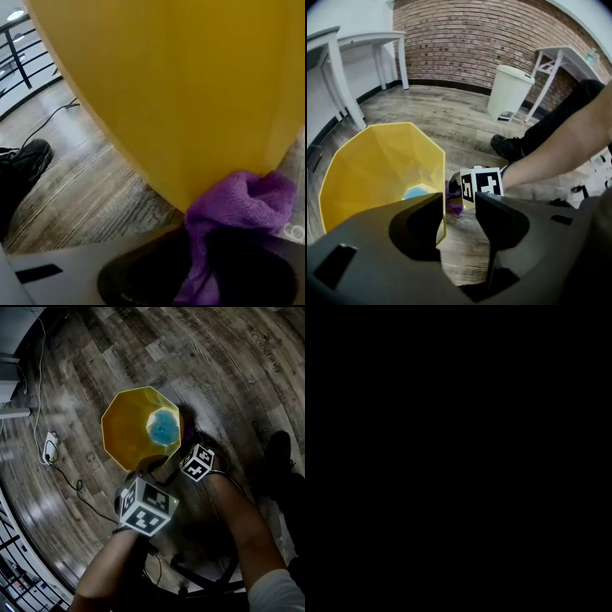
Measured from the camera, the closer of the surface at (98,143) and the surface at (291,220) is the surface at (291,220).
The z-distance from the camera to the surface at (153,204) is 18.8 cm.
The distance between the lens and the surface at (102,141) is 34.3 cm.
